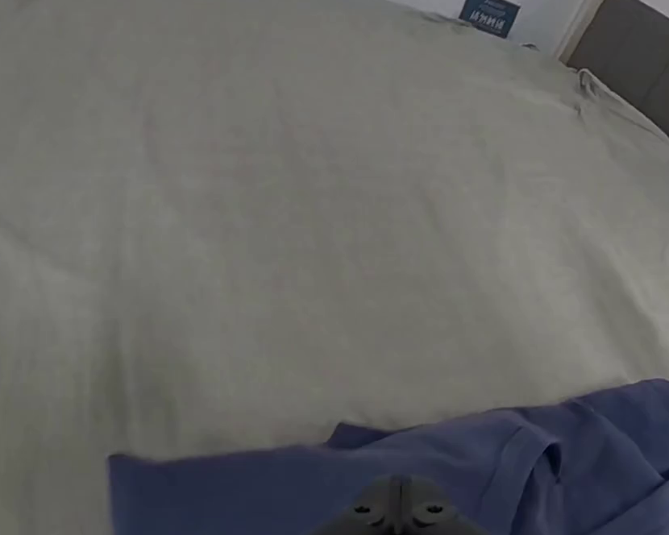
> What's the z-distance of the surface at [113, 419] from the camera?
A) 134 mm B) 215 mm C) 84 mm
B
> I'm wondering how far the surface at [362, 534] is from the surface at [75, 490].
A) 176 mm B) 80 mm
A
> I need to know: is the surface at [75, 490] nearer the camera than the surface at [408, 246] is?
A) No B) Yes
B
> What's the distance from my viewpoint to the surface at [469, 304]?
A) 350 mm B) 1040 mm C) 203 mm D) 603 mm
A
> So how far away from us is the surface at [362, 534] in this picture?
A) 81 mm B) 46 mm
A
